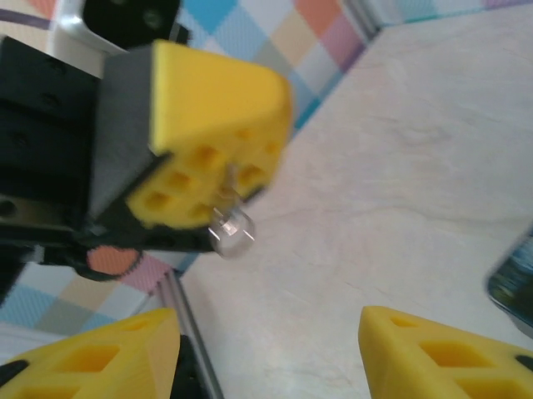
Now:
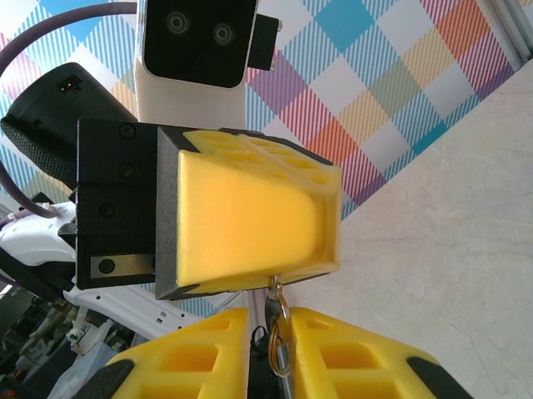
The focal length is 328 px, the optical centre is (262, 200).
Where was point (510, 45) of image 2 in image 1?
[360, 24]
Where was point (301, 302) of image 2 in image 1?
[211, 297]
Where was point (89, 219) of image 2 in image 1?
moved
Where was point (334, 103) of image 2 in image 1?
hidden
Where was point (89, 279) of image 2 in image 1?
moved
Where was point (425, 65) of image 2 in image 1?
[293, 44]
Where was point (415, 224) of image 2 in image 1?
[305, 196]
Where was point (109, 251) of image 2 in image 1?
moved
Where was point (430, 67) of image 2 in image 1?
[297, 47]
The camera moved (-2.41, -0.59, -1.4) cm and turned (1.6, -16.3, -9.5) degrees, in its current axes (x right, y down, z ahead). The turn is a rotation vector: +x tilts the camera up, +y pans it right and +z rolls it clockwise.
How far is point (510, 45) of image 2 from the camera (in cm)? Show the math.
Same point in image 1: (360, 24)
Lens distortion: small
Corrected for the turn = (360, 24) rotated by (-1.6, 16.3, 9.5) degrees = (505, 39)
Disparity in y = 39 − 45 = -6 px, too small to triangulate
Estimated depth ≈ 67.5 cm
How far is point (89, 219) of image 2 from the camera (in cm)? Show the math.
Same point in image 1: it moved, so can't triangulate
Estimated depth ≈ 12.3 cm
